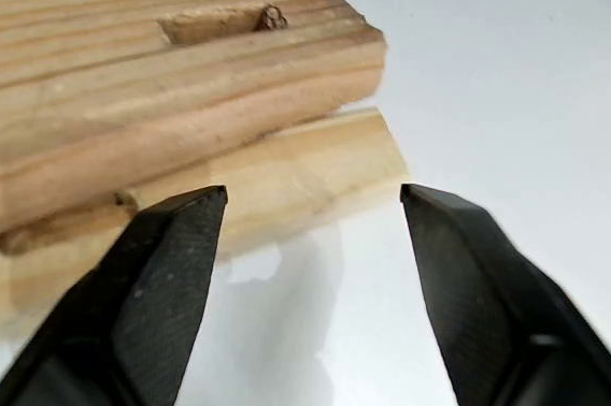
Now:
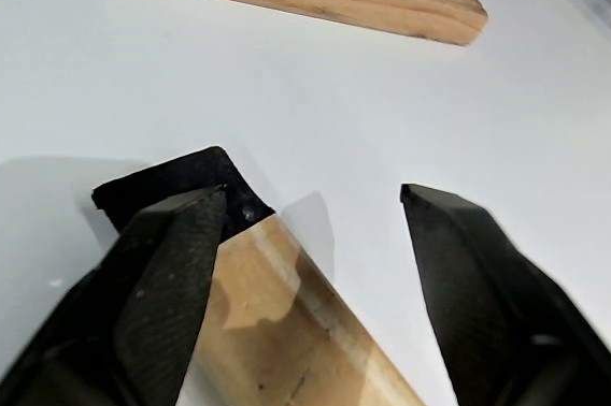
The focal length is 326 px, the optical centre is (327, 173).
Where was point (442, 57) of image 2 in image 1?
hidden
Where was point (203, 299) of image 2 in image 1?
on the gripper
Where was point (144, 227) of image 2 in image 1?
on the gripper
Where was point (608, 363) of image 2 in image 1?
on the gripper
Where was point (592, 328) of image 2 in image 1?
on the gripper
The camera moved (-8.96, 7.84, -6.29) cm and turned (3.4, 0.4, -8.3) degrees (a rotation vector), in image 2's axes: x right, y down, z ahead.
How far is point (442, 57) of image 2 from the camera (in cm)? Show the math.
Match in image 1: hidden, so can't triangulate
Estimated depth ≈ 23.9 cm
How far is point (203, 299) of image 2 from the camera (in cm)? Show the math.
Match in image 1: it moves with the camera, so can't triangulate
Estimated depth ≈ 7.9 cm
